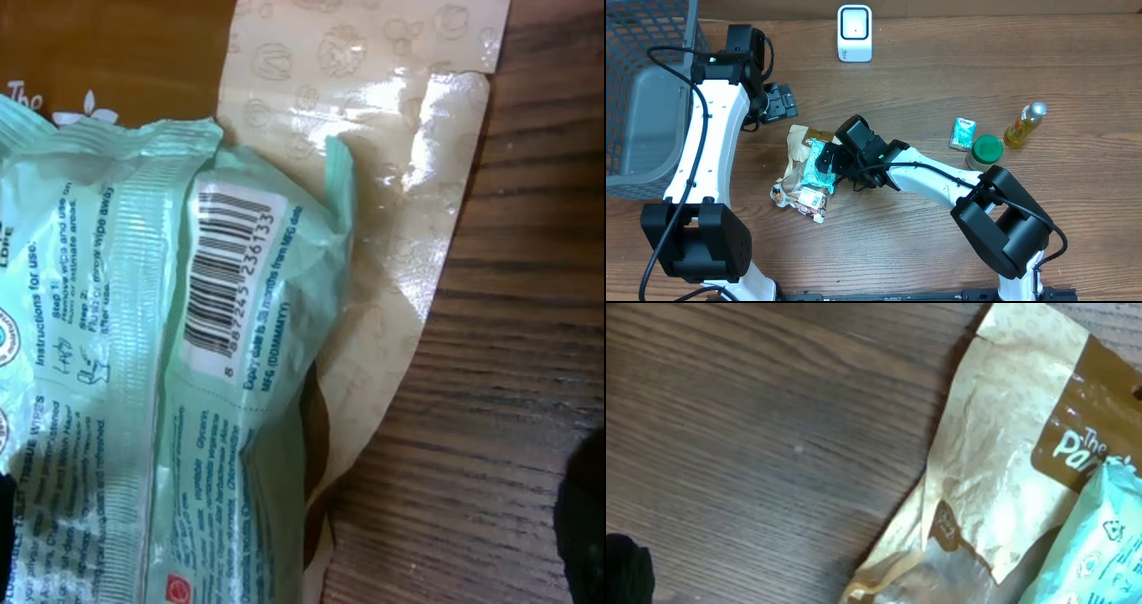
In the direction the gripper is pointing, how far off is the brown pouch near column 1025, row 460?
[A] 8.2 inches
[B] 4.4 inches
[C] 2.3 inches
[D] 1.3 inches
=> B
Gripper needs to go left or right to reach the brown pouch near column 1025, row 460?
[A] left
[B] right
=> B
